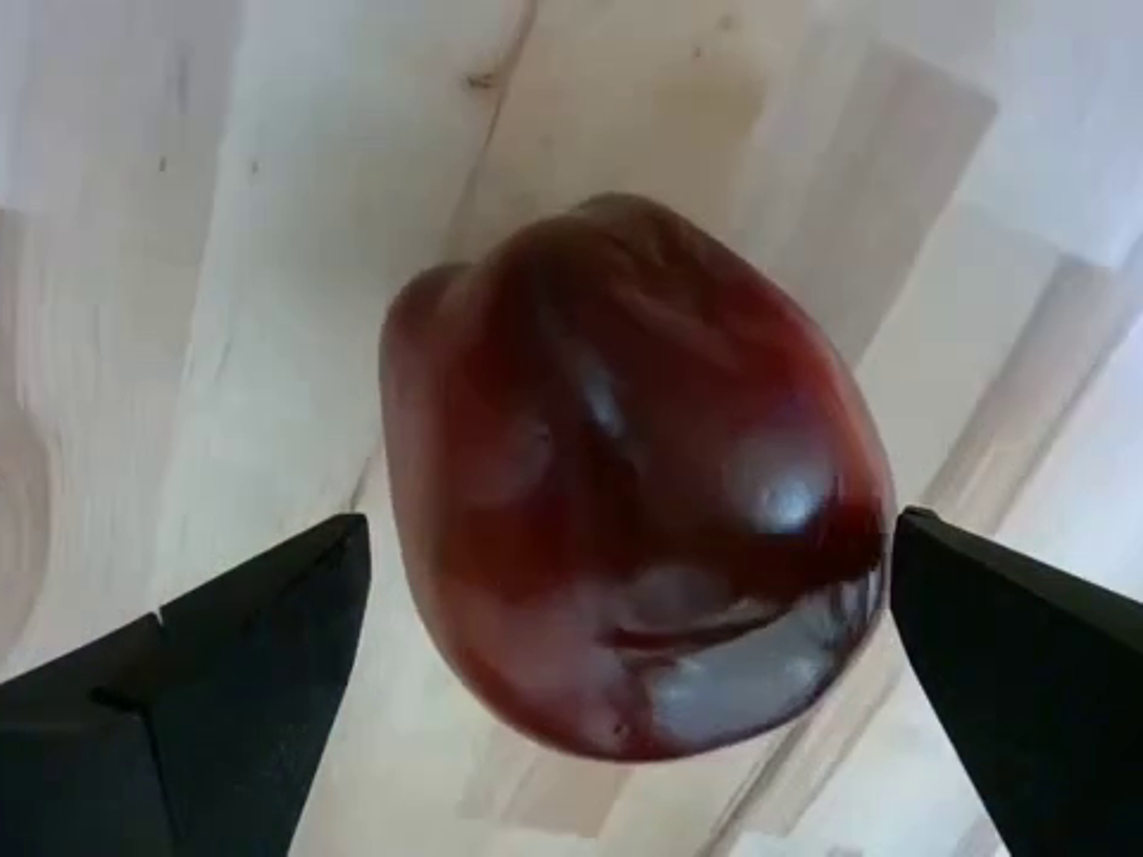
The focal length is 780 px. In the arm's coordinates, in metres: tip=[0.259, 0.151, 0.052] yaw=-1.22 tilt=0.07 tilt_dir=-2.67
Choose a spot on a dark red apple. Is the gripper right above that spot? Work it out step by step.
Dark red apple: pixel (625, 477)
Going straight down, the gripper lands at: (646, 554)
Gap right in the image ≈ -0.004 m
Gap up in the image ≈ 0.018 m
Image right, in the arm's axes = (cos(yaw), sin(yaw)) = (cos(-1.22), sin(-1.22)) = (0.344, -0.939)
Image up, in the arm's axes = (-sin(yaw), cos(yaw)) = (0.939, 0.344)
Move = gap right · image right + gap up · image up = -0.004 · (0.344, -0.939) + 0.018 · (0.939, 0.344) = (0.016, 0.010) m
Goal = tip + move = (0.259, 0.151) + (0.016, 0.010) = (0.275, 0.161) m
Distance to move = √(0.016² + 0.010²) = 0.019 m
Lined up (within 0.02 m)? 0.019 < 0.02, so yes
